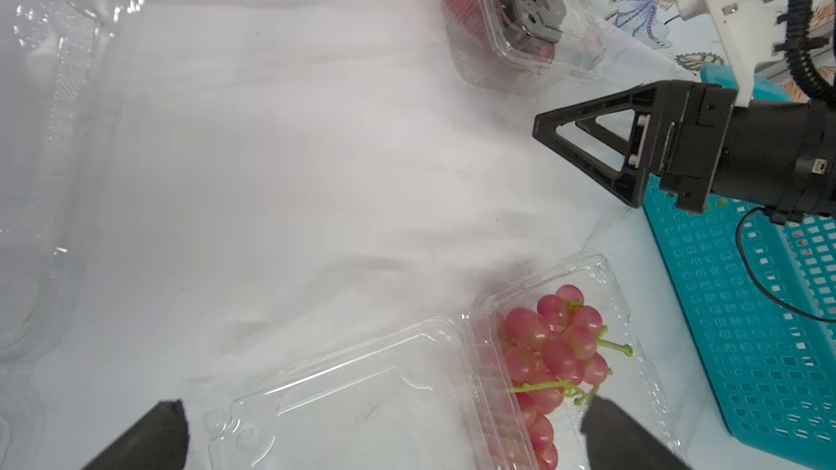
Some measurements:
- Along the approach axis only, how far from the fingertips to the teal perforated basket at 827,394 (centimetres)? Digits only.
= 14.7
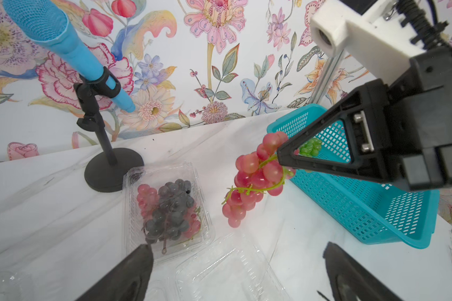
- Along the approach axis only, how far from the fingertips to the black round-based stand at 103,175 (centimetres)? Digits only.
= 24.7
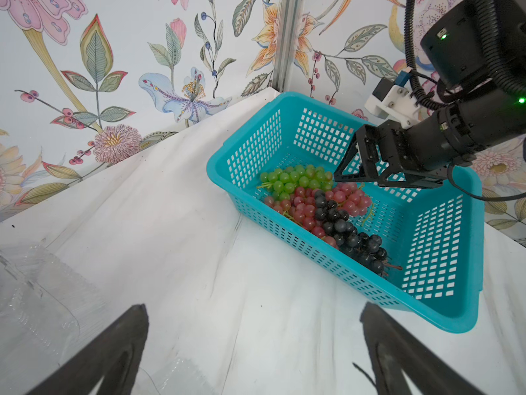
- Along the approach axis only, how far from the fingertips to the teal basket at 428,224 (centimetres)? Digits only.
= 22.5
